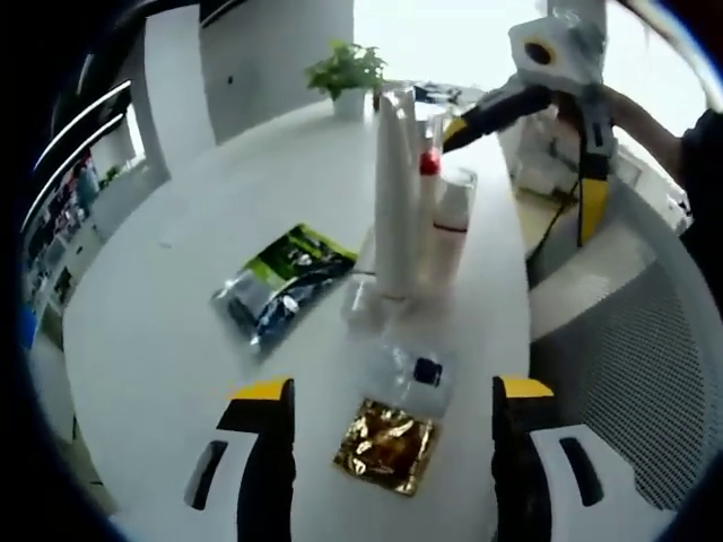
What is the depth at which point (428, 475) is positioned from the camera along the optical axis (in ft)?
0.420

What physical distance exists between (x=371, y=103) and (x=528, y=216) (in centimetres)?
131.9

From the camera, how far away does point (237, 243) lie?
0.297 meters

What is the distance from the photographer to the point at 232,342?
0.199m

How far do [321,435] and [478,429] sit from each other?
0.121m

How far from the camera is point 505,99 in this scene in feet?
0.509

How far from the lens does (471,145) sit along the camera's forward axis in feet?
1.818

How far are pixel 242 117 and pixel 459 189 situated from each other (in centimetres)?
311.6

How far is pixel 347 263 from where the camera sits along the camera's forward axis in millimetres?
264

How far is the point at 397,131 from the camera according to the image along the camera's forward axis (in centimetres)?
9.1

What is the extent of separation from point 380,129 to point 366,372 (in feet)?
0.562

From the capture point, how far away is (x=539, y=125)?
1.351 metres

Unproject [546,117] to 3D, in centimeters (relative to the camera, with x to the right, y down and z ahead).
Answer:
(129.1, -128.3, 126.4)

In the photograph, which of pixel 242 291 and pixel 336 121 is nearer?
pixel 242 291

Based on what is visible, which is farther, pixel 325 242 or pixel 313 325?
pixel 325 242

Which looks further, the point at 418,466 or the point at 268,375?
the point at 268,375

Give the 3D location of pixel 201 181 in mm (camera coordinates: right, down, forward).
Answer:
(-522, -277, 493)

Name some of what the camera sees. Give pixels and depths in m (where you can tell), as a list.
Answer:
- round table (170, 282)
- flat foil sachet (386, 446): 0.144 m
- potted plant (345, 75): 0.666 m
- clear sachet (411, 369)
